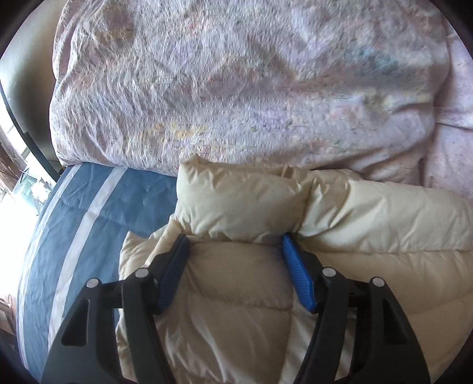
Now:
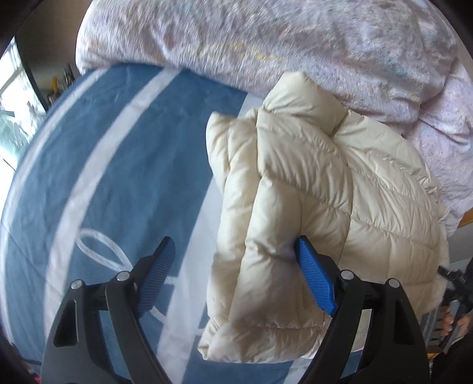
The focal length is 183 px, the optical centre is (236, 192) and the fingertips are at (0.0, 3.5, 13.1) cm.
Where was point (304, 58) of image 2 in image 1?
[236, 110]
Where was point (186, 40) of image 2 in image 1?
[112, 137]
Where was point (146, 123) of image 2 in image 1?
[96, 234]
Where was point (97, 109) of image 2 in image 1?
[68, 214]
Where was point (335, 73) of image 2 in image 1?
[285, 115]
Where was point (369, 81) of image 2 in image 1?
[346, 102]
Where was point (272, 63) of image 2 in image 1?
[193, 138]
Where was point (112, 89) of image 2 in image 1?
[79, 192]
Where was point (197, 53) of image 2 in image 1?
[124, 150]
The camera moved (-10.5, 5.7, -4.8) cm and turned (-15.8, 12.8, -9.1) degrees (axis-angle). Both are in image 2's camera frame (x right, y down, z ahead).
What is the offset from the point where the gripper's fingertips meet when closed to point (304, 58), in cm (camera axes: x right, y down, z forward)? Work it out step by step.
In image 1: (236, 110)
Lens distortion: too large to triangulate
Depth by eye ≈ 16.8 cm
Right of the camera ≈ 8.4 cm
Down from the camera ≈ -16.5 cm
From the fingertips = (right, down, depth) - fingertips = (8.4, -16.5, 16.8) - (0.0, 3.5, 13.1) = (8.4, -20.0, 3.7) cm
Between the fingers? no
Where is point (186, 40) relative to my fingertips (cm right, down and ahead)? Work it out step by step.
In image 1: (112, 137)
Lens distortion: too large to triangulate
Depth by eye ≈ 15.6 cm
Right of the camera ≈ -6.1 cm
Down from the camera ≈ -18.4 cm
From the fingertips = (right, down, depth) - fingertips = (-6.1, -18.4, 15.6) - (0.0, 3.5, 13.1) = (-6.1, -21.9, 2.5) cm
Between the fingers? no
